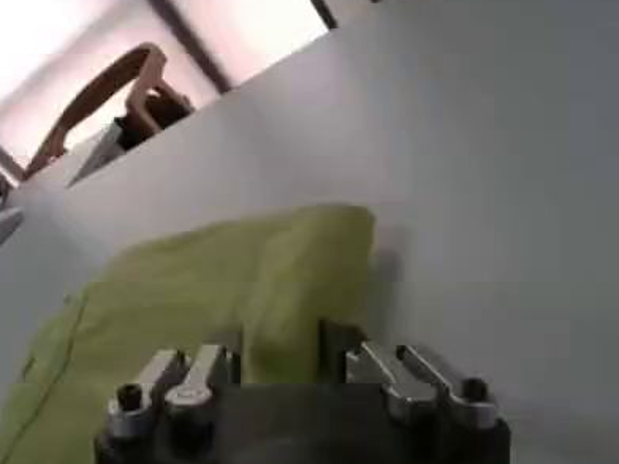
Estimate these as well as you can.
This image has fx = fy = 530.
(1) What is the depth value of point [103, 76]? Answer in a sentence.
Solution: It's 189 centimeters away.
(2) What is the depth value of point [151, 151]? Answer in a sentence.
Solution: It's 65 centimeters away.
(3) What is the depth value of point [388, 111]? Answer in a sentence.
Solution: It's 37 centimeters away.
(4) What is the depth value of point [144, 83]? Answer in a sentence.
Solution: It's 155 centimeters away.
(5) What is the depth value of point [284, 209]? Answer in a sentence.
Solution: It's 36 centimeters away.
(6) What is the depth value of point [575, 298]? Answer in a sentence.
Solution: It's 19 centimeters away.
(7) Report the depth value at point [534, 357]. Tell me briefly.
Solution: Somewhere near 19 centimeters.
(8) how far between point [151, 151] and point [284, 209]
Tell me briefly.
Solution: Close to 36 centimeters.
